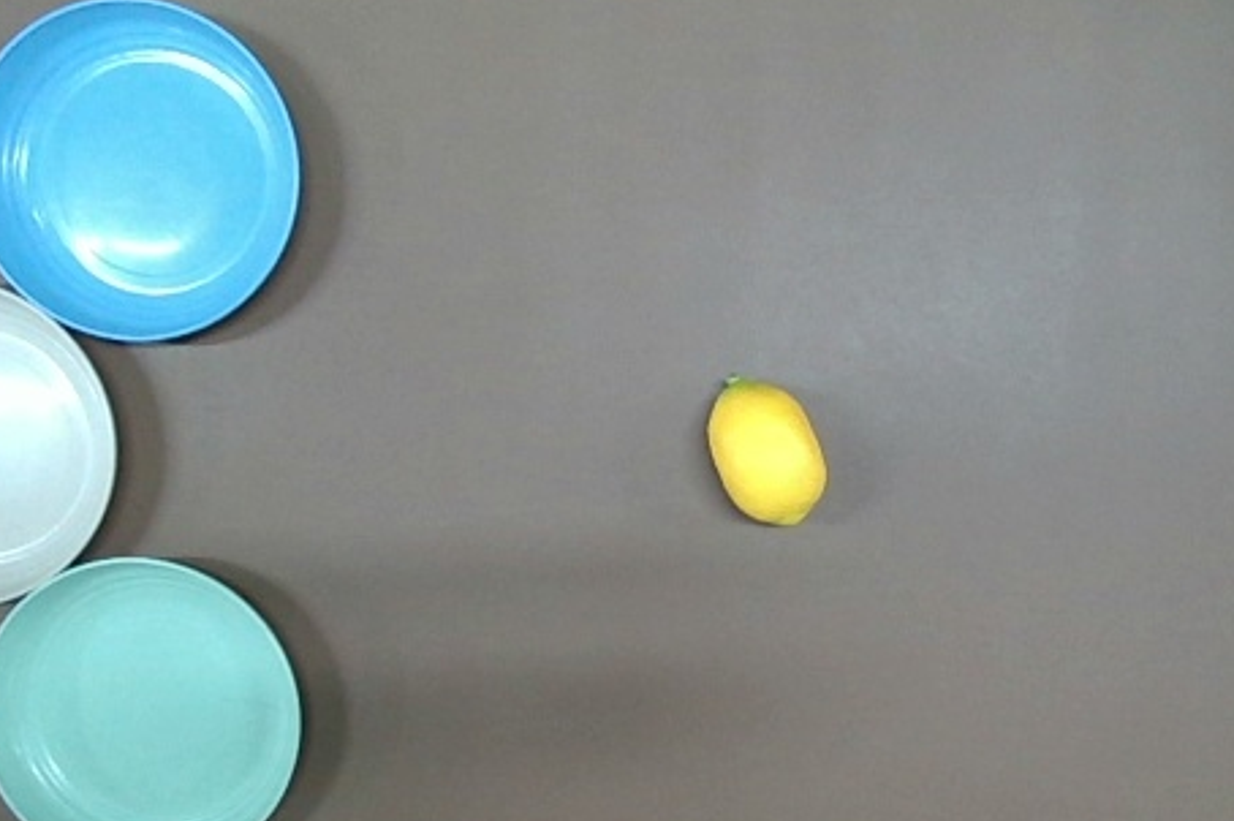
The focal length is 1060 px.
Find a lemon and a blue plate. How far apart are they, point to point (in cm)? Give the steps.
Lemon: pixel (765, 447), depth ≈ 58.7 cm
Blue plate: pixel (131, 142), depth ≈ 63.0 cm
Gap in the image plane ≈ 42.5 cm
Depth gap = 63.0 - 58.7 = 4.3 cm
Total distance = √(gap in the image plane² + depth gap²) = √(42.5² + 4.3²) = 42.7 cm
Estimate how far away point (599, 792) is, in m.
0.665
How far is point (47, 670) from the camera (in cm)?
65.2
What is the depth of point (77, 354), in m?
0.633
